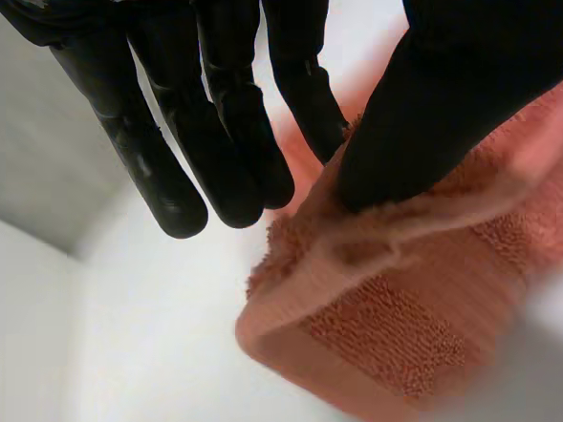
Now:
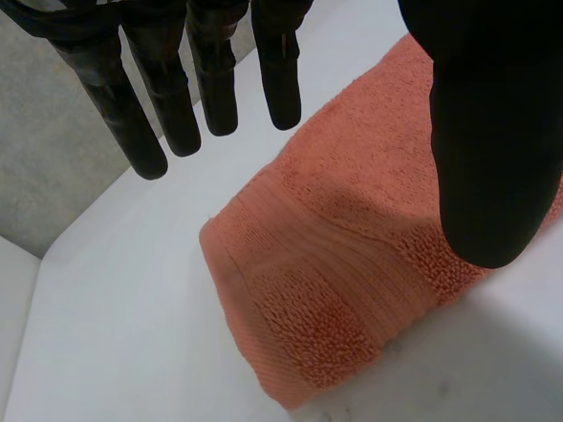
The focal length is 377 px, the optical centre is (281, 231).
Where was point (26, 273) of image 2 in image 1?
[62, 269]
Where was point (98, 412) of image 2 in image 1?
[154, 395]
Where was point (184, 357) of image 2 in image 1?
[228, 345]
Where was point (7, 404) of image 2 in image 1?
[65, 389]
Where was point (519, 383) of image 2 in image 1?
[528, 361]
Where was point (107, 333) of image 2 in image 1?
[151, 325]
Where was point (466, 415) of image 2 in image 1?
[484, 389]
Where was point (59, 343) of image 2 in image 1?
[106, 334]
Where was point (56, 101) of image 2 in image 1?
[76, 103]
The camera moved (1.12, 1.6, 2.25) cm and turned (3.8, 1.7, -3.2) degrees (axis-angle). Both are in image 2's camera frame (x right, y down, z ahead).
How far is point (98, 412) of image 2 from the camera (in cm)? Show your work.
Match in image 1: (154, 395)
Lens distortion: small
With the camera's turn undone = (154, 395) rotated by (-3.8, -1.7, 3.2) degrees = (127, 420)
Shift in x = 127 - 98 = 29 px
Pixels from centre = 127 - 281 = -154 px
Depth = (focal length * move right - pixels from centre * move ahead) / shift = (377 * 1.12 - (-154) * 2.25) / 29 = (422.24 - (-346.5)) / 29 = 768.74 / 29 = 26.5 cm
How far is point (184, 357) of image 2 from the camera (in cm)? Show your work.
Match in image 1: (228, 345)
Lens distortion: small
With the camera's turn undone = (228, 345) rotated by (-3.8, -1.7, 3.2) degrees = (208, 370)
Shift in x = 208 - 184 = 24 px
Pixels from centre = 208 - 281 = -73 px
Depth = (focal length * move right - pixels from centre * move ahead) / shift = (377 * 1.12 - (-73) * 2.25) / 24 = (422.24 - (-164.25)) / 24 = 586.49 / 24 = 24.4 cm
